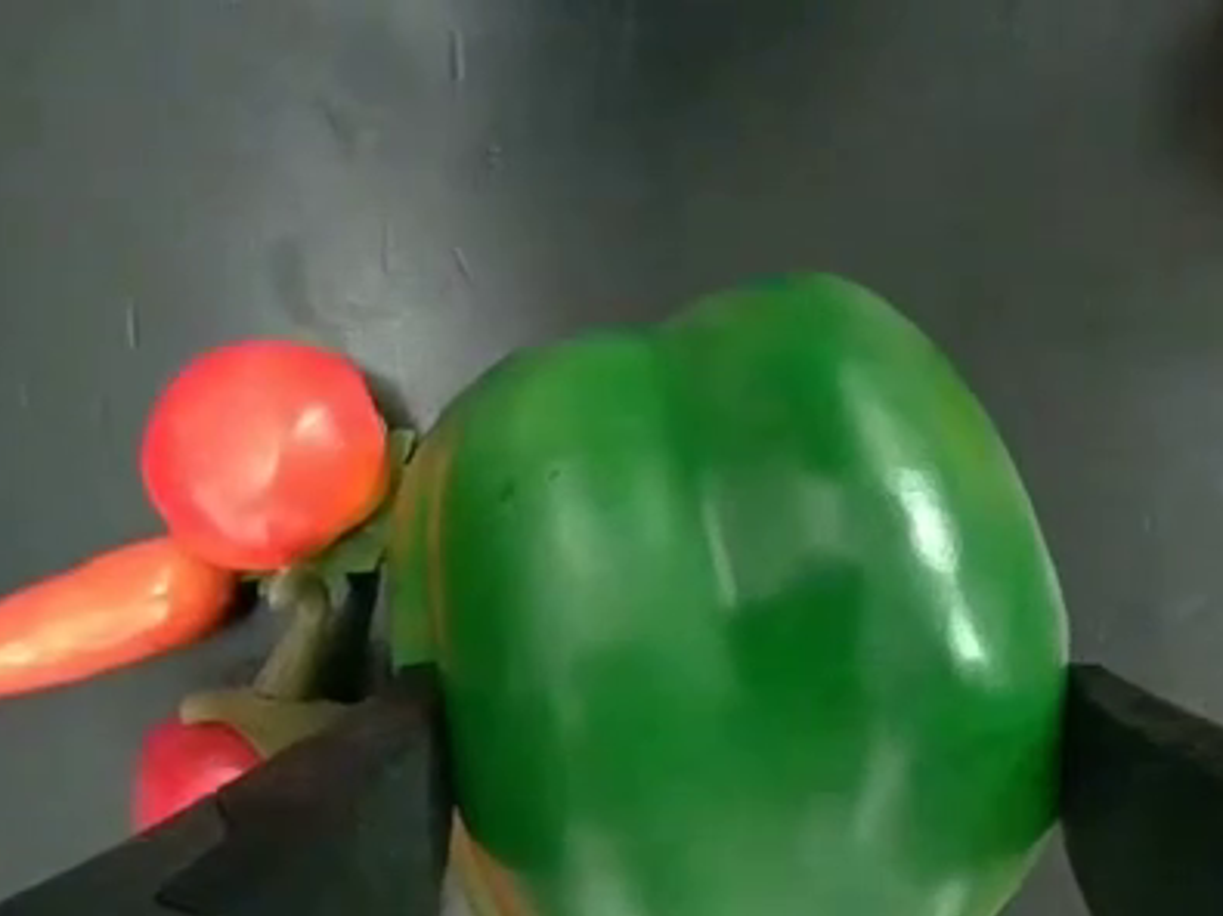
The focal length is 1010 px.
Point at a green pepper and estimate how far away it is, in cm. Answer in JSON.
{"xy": [735, 648], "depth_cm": 9.3}
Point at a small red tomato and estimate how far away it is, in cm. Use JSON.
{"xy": [264, 450], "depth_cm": 12.7}
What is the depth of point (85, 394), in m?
0.148
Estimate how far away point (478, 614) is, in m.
0.097
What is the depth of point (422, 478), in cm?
11.4
